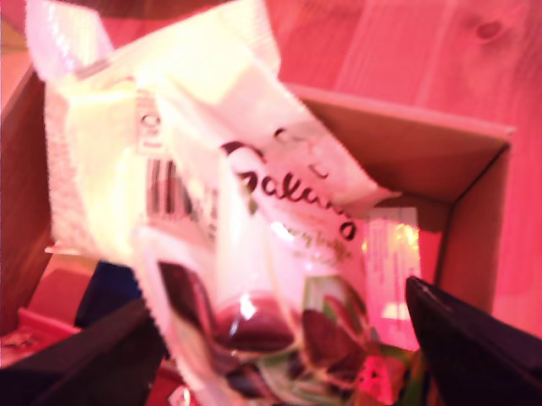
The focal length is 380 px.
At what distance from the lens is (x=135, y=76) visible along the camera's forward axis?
12.3 cm

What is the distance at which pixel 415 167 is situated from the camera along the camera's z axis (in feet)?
0.549

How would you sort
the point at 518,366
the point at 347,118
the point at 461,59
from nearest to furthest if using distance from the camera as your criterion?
1. the point at 518,366
2. the point at 347,118
3. the point at 461,59

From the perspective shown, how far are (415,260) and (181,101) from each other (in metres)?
0.130

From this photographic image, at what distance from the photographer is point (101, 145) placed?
0.135 metres

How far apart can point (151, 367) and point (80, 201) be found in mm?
74

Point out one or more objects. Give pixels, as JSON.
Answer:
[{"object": "white bag", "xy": [255, 212]}]

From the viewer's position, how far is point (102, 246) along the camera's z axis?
0.157 metres

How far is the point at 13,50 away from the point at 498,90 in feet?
0.805

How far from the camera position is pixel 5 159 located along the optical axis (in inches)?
6.57

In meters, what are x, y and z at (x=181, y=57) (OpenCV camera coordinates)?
(-0.030, -0.047, 0.119)

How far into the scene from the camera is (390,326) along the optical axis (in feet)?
0.577

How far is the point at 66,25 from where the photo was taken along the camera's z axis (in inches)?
5.60

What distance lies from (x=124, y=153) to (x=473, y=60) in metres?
0.197

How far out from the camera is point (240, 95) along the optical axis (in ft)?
0.421

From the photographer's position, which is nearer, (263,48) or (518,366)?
(518,366)

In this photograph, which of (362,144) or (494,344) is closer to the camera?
(494,344)

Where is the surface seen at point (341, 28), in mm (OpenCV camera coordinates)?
(40, -111, 238)
